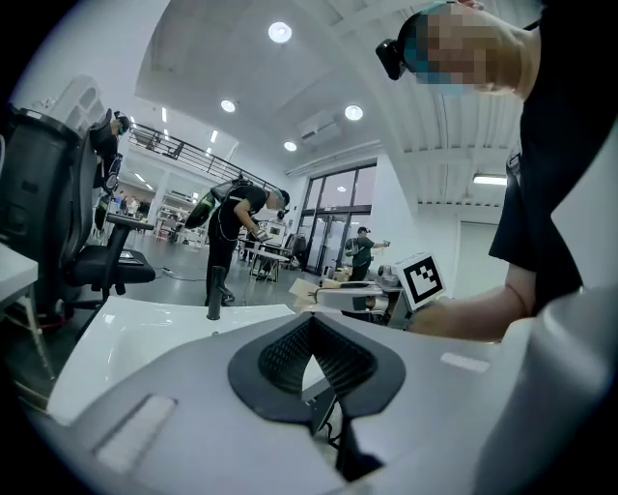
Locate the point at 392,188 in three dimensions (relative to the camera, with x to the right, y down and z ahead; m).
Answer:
(2.364, -1.594, 3.733)

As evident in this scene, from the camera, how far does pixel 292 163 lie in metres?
6.731

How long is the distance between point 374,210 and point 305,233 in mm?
3085

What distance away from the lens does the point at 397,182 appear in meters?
3.654

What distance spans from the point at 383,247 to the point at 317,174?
14.640 feet

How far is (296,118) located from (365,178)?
3.287m

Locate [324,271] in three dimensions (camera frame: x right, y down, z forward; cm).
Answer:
(41.2, 79.6, 408.7)

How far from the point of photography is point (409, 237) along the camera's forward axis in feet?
10.589

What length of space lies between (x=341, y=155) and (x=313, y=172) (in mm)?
1572

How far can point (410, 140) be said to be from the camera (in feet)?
5.087

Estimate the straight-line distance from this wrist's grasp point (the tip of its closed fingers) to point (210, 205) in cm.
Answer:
153.0

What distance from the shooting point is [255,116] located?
13.863 feet

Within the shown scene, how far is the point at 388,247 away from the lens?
3537 millimetres

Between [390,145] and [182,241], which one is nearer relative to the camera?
[390,145]

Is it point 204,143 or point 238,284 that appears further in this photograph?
point 204,143

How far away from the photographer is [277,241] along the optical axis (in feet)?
9.432

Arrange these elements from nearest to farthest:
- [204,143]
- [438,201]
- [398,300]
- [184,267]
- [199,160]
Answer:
1. [398,300]
2. [184,267]
3. [438,201]
4. [199,160]
5. [204,143]

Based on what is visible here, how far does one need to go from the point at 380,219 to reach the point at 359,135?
10.376 ft

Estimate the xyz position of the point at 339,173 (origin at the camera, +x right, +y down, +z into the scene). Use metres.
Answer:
(1.209, -2.921, 5.694)

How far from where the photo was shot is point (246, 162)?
5.686 m

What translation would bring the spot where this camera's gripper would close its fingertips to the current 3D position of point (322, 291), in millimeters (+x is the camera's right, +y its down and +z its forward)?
(11, 24, 116)

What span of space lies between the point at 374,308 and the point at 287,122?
631.5 cm

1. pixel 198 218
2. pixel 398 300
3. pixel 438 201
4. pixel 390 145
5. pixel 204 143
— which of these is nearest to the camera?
pixel 398 300

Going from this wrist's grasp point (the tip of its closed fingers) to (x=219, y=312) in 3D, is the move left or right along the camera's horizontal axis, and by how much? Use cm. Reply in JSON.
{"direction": "left", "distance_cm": 31.1}

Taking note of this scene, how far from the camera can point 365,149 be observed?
169.98 inches

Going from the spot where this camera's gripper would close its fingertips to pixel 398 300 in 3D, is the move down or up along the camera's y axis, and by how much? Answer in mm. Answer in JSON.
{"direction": "down", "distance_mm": 28}

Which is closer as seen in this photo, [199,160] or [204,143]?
[199,160]
